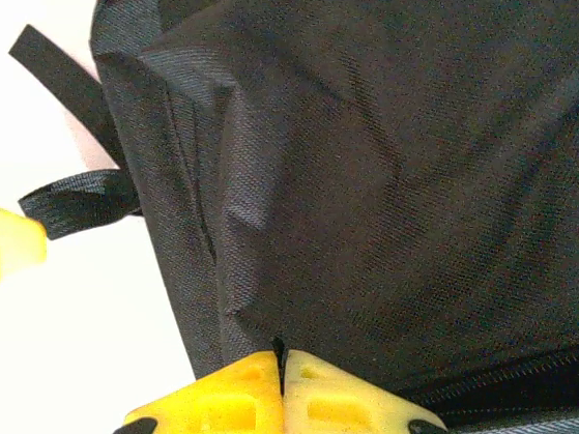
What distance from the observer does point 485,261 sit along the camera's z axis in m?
0.13

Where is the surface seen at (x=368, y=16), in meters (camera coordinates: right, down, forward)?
(0.028, -0.072, 0.148)

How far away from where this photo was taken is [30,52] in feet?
0.90

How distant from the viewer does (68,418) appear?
0.24 metres

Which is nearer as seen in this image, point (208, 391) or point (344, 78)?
point (208, 391)

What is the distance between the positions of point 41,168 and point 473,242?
263 mm

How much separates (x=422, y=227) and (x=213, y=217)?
0.263 ft

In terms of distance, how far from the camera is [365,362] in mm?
138

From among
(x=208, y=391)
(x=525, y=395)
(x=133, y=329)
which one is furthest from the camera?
(x=133, y=329)

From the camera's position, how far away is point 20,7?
28.3 centimetres

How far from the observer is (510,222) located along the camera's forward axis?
0.13 metres

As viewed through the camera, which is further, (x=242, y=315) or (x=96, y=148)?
(x=96, y=148)

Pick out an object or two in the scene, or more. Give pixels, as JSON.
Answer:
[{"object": "zip", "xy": [507, 375]}]

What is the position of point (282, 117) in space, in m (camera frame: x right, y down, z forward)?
(-0.003, -0.036, 0.151)

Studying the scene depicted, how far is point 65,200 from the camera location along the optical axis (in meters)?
0.21

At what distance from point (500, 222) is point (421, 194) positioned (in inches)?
1.04

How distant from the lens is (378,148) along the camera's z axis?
14.5cm

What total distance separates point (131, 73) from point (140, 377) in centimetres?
16.9
